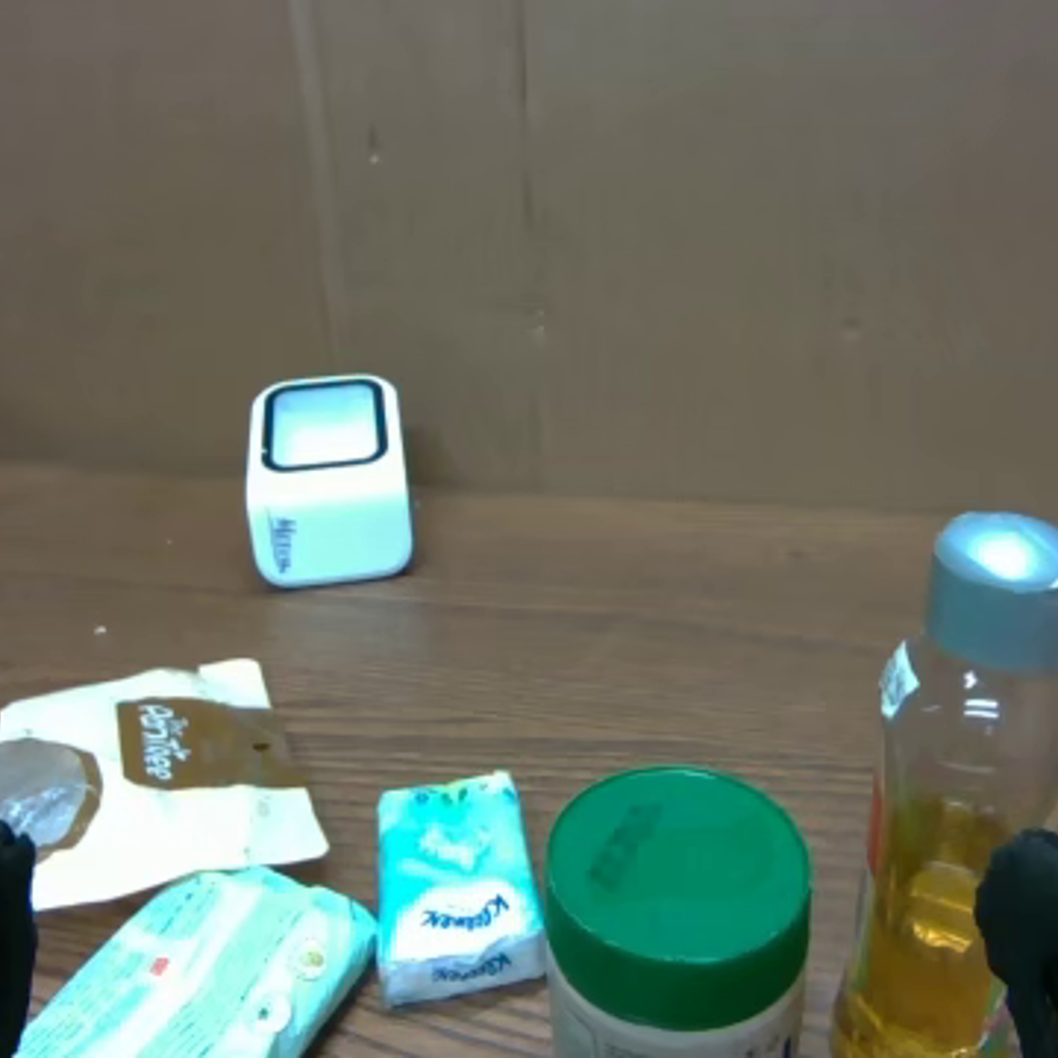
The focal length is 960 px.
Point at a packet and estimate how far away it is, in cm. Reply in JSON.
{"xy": [462, 924], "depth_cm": 29.3}
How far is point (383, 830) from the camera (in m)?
0.330
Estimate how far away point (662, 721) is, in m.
0.418
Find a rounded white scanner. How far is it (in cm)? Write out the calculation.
Location: (324, 486)
Edges: (248, 489), (402, 471)
Apparent size = sqrt((402 - 248)^2 + (489 - 471)^2) = 155 px
Physical size: about 8.5 cm
Distance from the camera = focal length * physical size / apparent size = 960 * 8.5 / 155 = 52.6 cm
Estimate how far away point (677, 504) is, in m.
0.627
